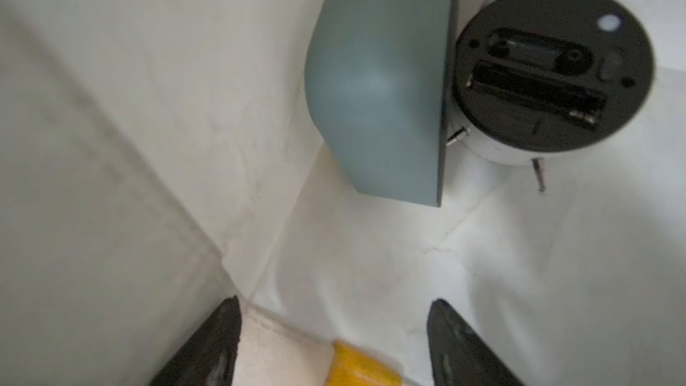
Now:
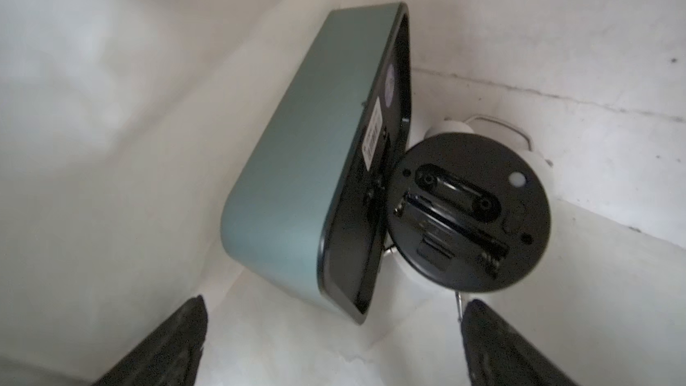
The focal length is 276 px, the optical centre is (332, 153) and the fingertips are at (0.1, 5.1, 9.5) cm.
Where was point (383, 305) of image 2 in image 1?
[451, 196]
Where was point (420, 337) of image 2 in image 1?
[495, 220]
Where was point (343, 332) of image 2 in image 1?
[414, 227]
